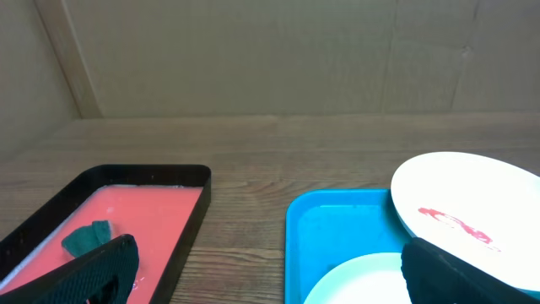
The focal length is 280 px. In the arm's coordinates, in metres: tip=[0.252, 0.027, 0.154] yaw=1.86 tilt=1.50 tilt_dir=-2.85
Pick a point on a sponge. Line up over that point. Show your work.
Sponge: pixel (84, 240)
Where the gripper would land: below the picture
Offset right in the picture ≈ -0.204 m
Offset up in the picture ≈ 0.137 m
Picture right, in the arm's axes = (cos(yaw), sin(yaw)) = (cos(1.86), sin(1.86)) = (-0.285, 0.958)
Picture up, in the arm's axes = (-sin(yaw), cos(yaw)) = (-0.958, -0.285)
Move = offset right × picture right + offset up × picture up = -0.204 × (-0.285, 0.958) + 0.137 × (-0.958, -0.285) = (-0.073, -0.234) m
New position = tip + move = (0.252, 0.027) + (-0.073, -0.234) = (0.179, -0.207) m
Distance to move = √((-0.073)² + (-0.234)²) = 0.245 m
Lined up before the move (within 0.02 m)? 0.245 ≥ 0.02, so no
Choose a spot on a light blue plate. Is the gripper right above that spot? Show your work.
Light blue plate: pixel (359, 283)
Where the gripper would land: below the picture
Offset right in the picture ≈ 0.075 m
Offset up in the picture ≈ 0.089 m
Picture right, in the arm's axes = (cos(yaw), sin(yaw)) = (cos(1.86), sin(1.86)) = (-0.285, 0.958)
Picture up, in the arm's axes = (-sin(yaw), cos(yaw)) = (-0.958, -0.285)
Move = offset right × picture right + offset up × picture up = 0.075 × (-0.285, 0.958) + 0.089 × (-0.958, -0.285) = (-0.107, 0.046) m
New position = tip + move = (0.252, 0.027) + (-0.107, 0.046) = (0.145, 0.073) m
Distance to move = √((-0.107)² + 0.046²) = 0.116 m
Lined up (within 0.02 m)? 0.116 ≥ 0.02, so no
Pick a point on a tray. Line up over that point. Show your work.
Tray: pixel (329, 232)
Where the gripper would land: below the picture
Offset right in the picture ≈ 0.060 m
Offset up in the picture ≈ 0.157 m
Picture right, in the arm's axes = (cos(yaw), sin(yaw)) = (cos(1.86), sin(1.86)) = (-0.285, 0.958)
Picture up, in the arm's axes = (-sin(yaw), cos(yaw)) = (-0.958, -0.285)
Move = offset right × picture right + offset up × picture up = 0.060 × (-0.285, 0.958) + 0.157 × (-0.958, -0.285) = (-0.168, 0.013) m
New position = tip + move = (0.252, 0.027) + (-0.168, 0.013) = (0.084, 0.040) m
Distance to move = √((-0.168)² + 0.013²) = 0.169 m
Lined up before the move (within 0.02 m)? 0.169 ≥ 0.02, so no
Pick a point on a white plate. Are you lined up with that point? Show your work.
White plate: pixel (463, 198)
Where the gripper would land: below the picture
Offset right in the picture ≈ 0.228 m
Offset up in the picture ≈ 0.192 m
Picture right, in the arm's axes = (cos(yaw), sin(yaw)) = (cos(1.86), sin(1.86)) = (-0.285, 0.958)
Picture up, in the arm's axes = (-sin(yaw), cos(yaw)) = (-0.958, -0.285)
Move = offset right × picture right + offset up × picture up = 0.228 × (-0.285, 0.958) + 0.192 × (-0.958, -0.285) = (-0.249, 0.164) m
New position = tip + move = (0.252, 0.027) + (-0.249, 0.164) = (0.003, 0.191) m
Distance to move = √((-0.249)² + 0.164²) = 0.298 m
Lined up (within 0.02 m)? 0.298 ≥ 0.02, so no
